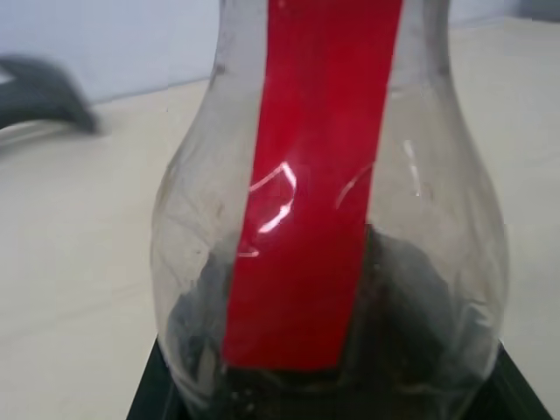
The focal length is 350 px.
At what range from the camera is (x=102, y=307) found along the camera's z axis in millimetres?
216

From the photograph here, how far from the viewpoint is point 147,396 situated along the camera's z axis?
0.06 meters

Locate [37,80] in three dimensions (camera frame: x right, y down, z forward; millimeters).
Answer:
(-251, -139, 354)

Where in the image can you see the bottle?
[324,262]

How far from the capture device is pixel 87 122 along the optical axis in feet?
1.33

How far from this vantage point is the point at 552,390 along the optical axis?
15.2cm

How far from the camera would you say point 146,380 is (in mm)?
63

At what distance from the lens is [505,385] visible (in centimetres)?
6.2

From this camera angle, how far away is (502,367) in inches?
2.48

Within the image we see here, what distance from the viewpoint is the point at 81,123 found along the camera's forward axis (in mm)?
405

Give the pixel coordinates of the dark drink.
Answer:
(411, 350)
